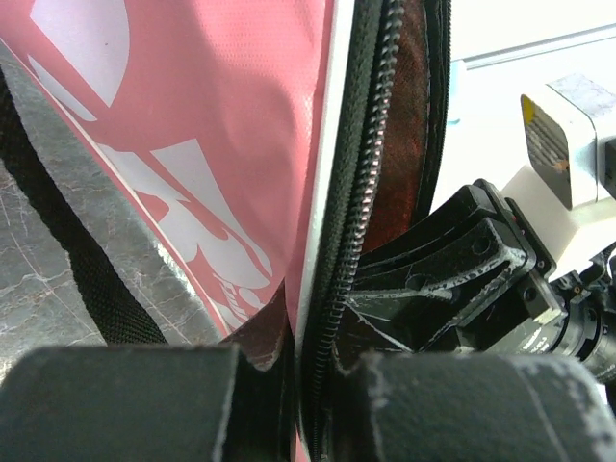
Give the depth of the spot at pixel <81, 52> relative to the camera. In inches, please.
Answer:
Roughly 5.4 in.
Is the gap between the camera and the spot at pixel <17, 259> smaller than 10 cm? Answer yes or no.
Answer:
No.
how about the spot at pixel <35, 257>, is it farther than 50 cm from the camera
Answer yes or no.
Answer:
No.
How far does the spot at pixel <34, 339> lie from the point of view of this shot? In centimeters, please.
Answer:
It's 20.2 cm away.
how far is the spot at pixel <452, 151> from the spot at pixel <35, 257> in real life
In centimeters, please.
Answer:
About 77.6 cm, straight-line.
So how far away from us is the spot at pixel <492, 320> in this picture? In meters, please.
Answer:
Close to 0.174 m.
